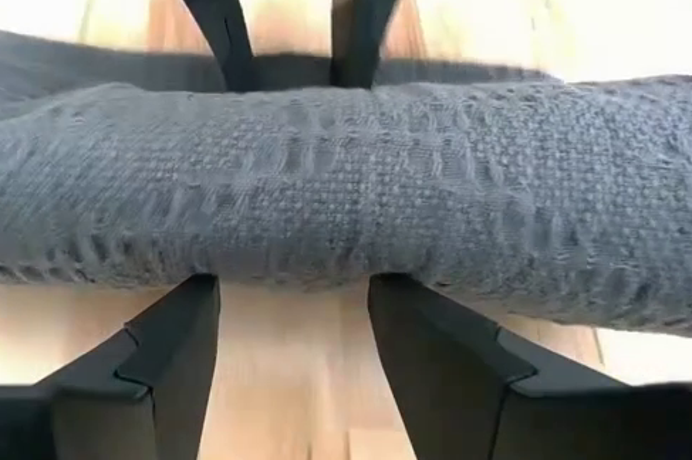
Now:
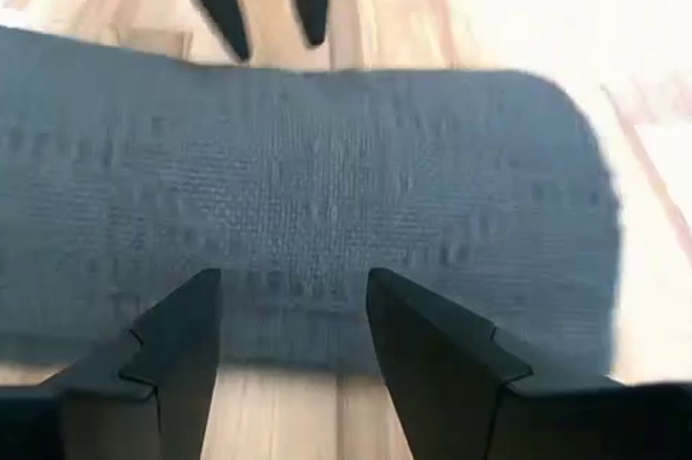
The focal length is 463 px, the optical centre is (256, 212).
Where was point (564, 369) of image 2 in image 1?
on the gripper
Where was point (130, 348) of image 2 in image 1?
on the gripper
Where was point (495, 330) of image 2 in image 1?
on the gripper
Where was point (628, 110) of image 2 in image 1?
out of view
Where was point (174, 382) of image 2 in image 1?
on the gripper
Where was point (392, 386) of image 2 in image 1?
on the gripper
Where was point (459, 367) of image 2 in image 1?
on the gripper
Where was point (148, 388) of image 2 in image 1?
on the gripper
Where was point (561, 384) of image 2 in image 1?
on the gripper
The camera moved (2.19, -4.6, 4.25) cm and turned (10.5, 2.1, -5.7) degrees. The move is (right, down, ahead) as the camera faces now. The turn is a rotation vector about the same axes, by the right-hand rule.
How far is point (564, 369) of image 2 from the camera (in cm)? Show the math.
Same point in image 1: it moves with the camera, so can't triangulate
Depth by eye: about 6.2 cm
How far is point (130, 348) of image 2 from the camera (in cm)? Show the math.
Same point in image 1: it moves with the camera, so can't triangulate
Depth by eye: about 6.5 cm
